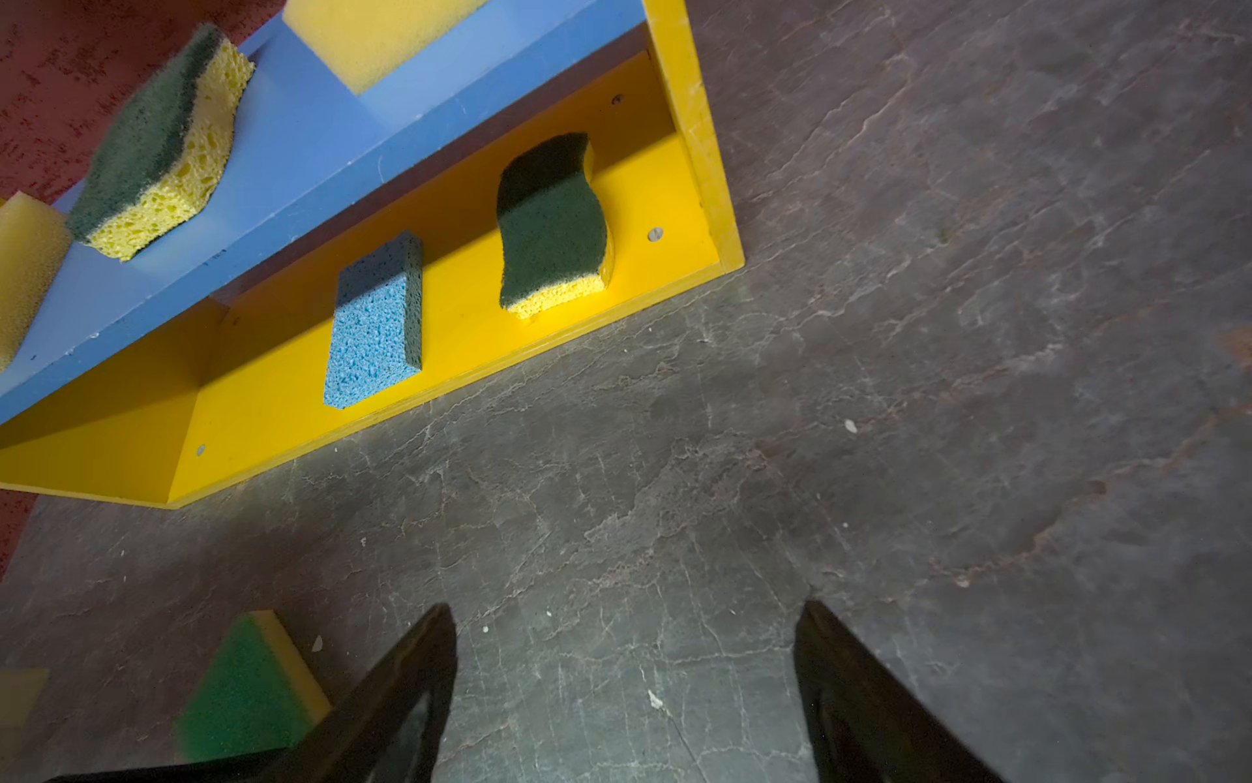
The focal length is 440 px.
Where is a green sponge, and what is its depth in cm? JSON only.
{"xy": [554, 230], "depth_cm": 26.0}
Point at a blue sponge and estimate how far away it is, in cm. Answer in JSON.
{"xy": [375, 335], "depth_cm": 31.3}
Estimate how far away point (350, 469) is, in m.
0.314
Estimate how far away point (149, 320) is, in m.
0.202
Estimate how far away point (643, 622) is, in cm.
20.0
